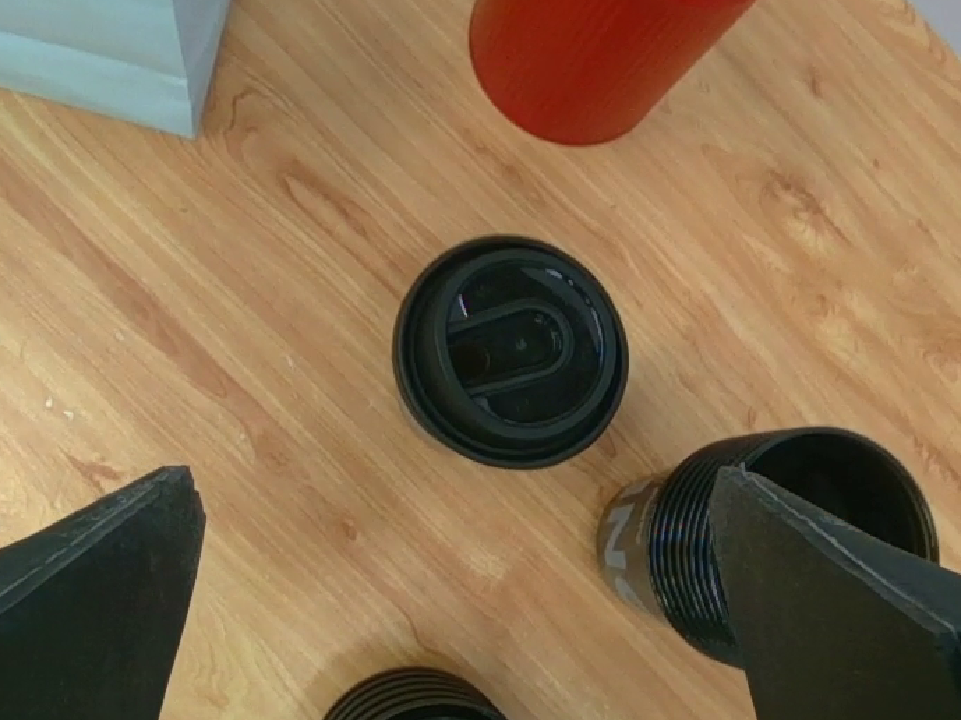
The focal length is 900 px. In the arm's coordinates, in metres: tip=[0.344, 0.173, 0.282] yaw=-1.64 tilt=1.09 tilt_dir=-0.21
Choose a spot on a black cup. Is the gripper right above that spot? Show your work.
Black cup: pixel (823, 463)
Spot straight below the gripper: (315, 532)
Error right in the image ≈ 0.165 m
Error up in the image ≈ 0.021 m
Image right, in the arm's axes = (cos(yaw), sin(yaw)) = (cos(-1.64), sin(-1.64)) = (-0.069, -0.998)
Image up, in the arm's axes = (-sin(yaw), cos(yaw)) = (0.998, -0.069)
Move = error right × image right + error up × image up = 0.165 × (-0.069, -0.998) + 0.021 × (0.998, -0.069) = (0.010, -0.166) m
Goal = tip + move = (0.344, 0.173) + (0.010, -0.166) = (0.354, 0.007) m
Distance to move = √(0.010² + (-0.166)²) = 0.166 m
Lined up (within 0.02 m)? 0.166 ≥ 0.02, so no
